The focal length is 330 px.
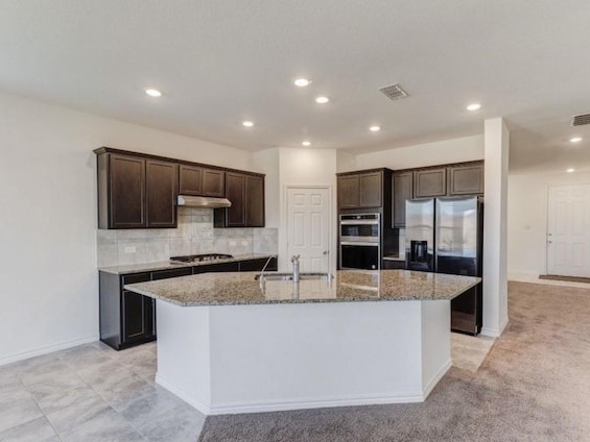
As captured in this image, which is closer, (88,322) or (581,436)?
(581,436)

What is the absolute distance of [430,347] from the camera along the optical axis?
8.83ft

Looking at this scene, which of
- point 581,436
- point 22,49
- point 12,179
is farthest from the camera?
point 12,179

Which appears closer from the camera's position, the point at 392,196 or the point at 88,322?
the point at 88,322

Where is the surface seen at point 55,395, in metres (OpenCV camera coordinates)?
(-1.93, 1.42, 2.81)

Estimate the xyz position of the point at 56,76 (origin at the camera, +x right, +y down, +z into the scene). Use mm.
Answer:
(-2071, -1262, 3019)

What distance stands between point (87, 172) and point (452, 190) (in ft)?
15.1

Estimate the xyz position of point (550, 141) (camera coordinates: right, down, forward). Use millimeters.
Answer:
(3890, -1215, 4910)

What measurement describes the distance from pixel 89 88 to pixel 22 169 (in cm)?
114

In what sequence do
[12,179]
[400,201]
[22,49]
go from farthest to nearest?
1. [400,201]
2. [12,179]
3. [22,49]

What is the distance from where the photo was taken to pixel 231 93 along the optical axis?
10.9 feet

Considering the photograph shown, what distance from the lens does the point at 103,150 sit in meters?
3.88

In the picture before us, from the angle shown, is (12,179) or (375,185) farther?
(375,185)

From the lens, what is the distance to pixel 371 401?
2.50 meters

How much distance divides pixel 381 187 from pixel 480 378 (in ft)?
9.57

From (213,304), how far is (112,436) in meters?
1.09

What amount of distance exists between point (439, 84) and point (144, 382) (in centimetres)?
374

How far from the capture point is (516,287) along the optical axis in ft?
22.4

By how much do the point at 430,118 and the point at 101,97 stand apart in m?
3.61

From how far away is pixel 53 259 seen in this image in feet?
12.3

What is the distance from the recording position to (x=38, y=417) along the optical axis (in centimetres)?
251

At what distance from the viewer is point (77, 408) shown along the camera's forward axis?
8.56 ft

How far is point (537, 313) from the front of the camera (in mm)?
4931
